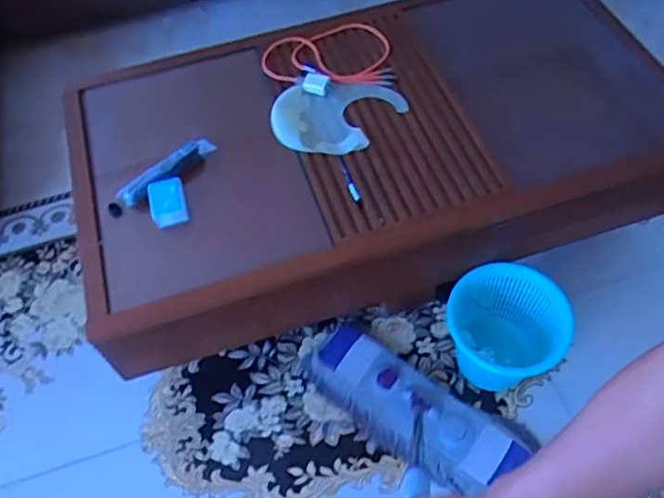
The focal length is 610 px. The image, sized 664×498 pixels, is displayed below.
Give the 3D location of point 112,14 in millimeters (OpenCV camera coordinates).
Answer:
(-713, -762, 1969)

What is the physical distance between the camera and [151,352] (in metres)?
1.149

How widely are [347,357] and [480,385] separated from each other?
0.305m

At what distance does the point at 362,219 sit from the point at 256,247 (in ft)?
0.815

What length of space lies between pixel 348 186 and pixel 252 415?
1.846 ft

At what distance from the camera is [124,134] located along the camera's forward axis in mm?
1672

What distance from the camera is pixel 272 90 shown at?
4.737ft

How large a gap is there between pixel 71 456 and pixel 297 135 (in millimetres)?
856

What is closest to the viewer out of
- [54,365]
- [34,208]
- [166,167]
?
[166,167]

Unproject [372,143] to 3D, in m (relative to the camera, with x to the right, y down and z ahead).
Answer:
(0.083, -0.219, 1.259)

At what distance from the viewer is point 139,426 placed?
1359mm

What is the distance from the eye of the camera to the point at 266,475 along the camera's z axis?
129.5 centimetres

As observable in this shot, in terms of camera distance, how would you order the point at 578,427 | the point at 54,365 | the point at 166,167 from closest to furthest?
1. the point at 578,427
2. the point at 166,167
3. the point at 54,365

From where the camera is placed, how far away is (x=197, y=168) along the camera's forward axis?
50.10 inches

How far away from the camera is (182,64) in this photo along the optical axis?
1482 mm

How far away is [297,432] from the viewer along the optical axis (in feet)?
4.403

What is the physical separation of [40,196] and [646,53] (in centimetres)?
174.3

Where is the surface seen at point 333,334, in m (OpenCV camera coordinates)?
(0.005, 0.205, 1.455)

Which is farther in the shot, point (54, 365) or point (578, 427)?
point (54, 365)

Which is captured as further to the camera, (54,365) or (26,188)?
(26,188)

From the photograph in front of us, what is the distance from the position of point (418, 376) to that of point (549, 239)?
0.410m

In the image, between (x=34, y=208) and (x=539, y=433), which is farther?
(x=34, y=208)

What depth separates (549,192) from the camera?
1.127 meters
